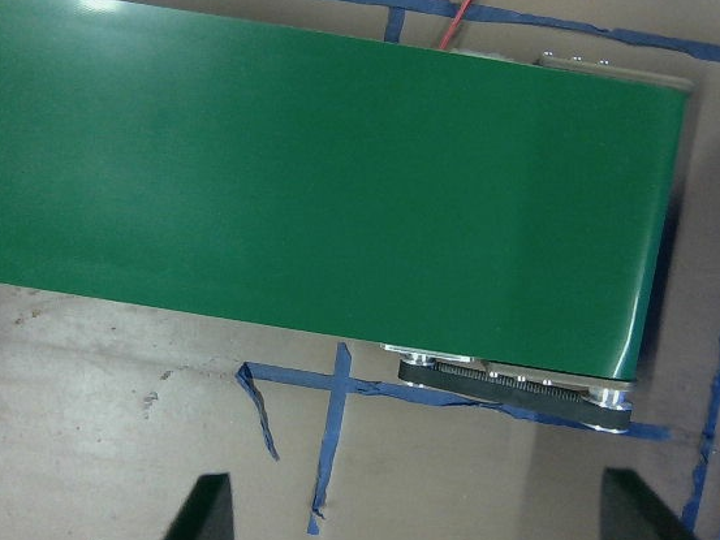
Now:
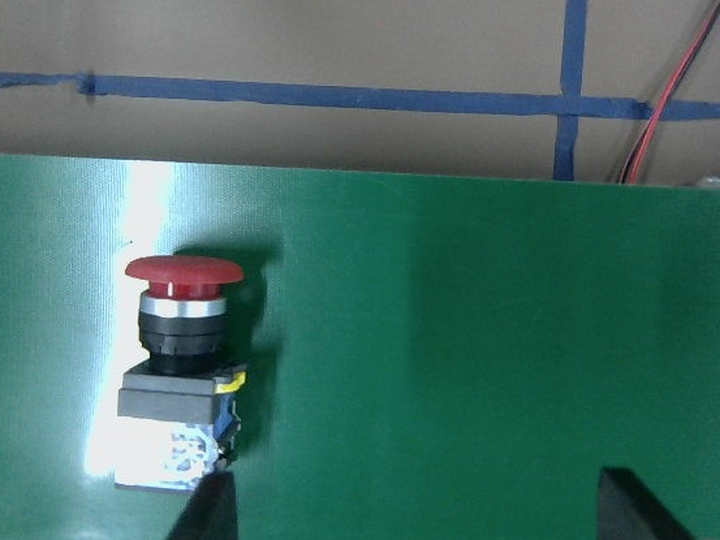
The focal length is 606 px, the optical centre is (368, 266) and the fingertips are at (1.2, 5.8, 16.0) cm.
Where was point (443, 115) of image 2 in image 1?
out of view
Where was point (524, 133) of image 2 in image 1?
[361, 18]
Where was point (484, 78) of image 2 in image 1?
out of view
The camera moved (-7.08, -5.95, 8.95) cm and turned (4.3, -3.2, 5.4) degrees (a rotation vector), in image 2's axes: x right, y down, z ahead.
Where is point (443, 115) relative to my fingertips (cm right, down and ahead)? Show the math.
Match in image 1: out of view, so can't triangulate
Depth ≈ 29.2 cm
Right of the camera = (x − centre x) × depth ÷ focal length = (443 − 368) × 29.2 ÷ 606 = 3.6 cm
Down from the camera = (y − centre y) × depth ÷ focal length = (115 − 266) × 29.2 ÷ 606 = -7.3 cm
From the fingertips = (right, down, depth) − fingertips = (3.6, -7.3, 29.2) − (1.2, 5.8, 16.0) = (2.4, -13.1, 13.2) cm
If I closed now, would that point be between the fingertips? no
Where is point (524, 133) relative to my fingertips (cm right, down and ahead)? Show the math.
Match in image 1: (361, 18)
Lens distortion: small
Corrected for the turn = (361, 18) rotated by (-4.3, 3.2, -5.4) degrees = (374, 70)
Parallax in x = 374 − 524 = -150 px
Pixels from centre = 374 − 368 = 6 px
Depth = (focal length × move right − pixels from centre × move ahead) ÷ parallax = (606 × (-7.08) − 6 × 8.95) ÷ (-150) = (-4290.48 − 53.7) ÷ (-150) = -4344.18 ÷ (-150) = 29.0 cm
Right of the camera = (x − centre x) × depth ÷ focal length = (524 − 368) × 29.0 ÷ 606 = 7.5 cm
Down from the camera = (y − centre y) × depth ÷ focal length = (133 − 266) × 29.0 ÷ 606 = -6.4 cm
From the fingertips = (right, down, depth) − fingertips = (7.5, -6.4, 29.0) − (1.2, 5.8, 16.0) = (6.3, -12.2, 13.0) cm
If I closed now, would that point be between the fingertips? no
